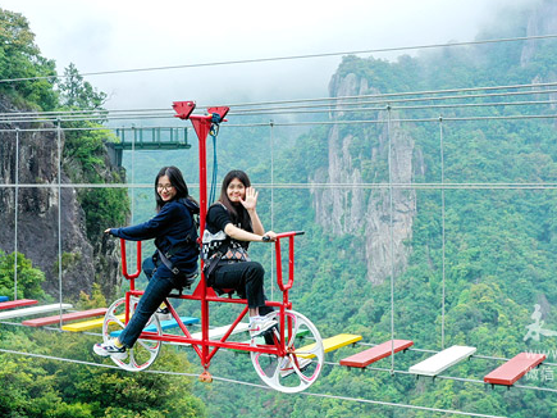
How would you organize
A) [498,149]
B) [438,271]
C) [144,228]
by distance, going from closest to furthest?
[144,228], [438,271], [498,149]

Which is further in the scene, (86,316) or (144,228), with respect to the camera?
(86,316)

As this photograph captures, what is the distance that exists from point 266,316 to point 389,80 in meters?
42.6

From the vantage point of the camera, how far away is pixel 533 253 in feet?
90.4

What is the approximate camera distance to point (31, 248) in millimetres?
14453

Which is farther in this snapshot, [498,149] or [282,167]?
[282,167]

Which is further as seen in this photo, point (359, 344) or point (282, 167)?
point (282, 167)

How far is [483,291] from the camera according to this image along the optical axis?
80.3 feet

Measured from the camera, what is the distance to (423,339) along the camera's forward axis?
859 inches

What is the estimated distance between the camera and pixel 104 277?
16.6 metres

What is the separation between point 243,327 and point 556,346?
787 inches

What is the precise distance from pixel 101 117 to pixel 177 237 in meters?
2.50

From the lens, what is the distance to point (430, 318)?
76.9 ft

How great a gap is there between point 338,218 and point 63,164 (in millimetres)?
26697

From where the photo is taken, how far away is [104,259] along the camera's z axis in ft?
54.4

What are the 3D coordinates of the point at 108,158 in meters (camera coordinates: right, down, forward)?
(-3.92, -1.17, 16.99)

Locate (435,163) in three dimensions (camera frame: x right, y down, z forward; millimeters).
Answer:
(8444, -2437, 38580)

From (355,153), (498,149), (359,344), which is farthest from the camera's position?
(355,153)

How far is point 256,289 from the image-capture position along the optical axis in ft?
12.3

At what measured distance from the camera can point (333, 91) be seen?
1898 inches

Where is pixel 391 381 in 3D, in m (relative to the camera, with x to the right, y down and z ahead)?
(3.24, 4.94, 20.75)

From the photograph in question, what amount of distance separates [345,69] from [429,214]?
1567 centimetres

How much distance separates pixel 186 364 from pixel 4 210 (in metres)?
4.53
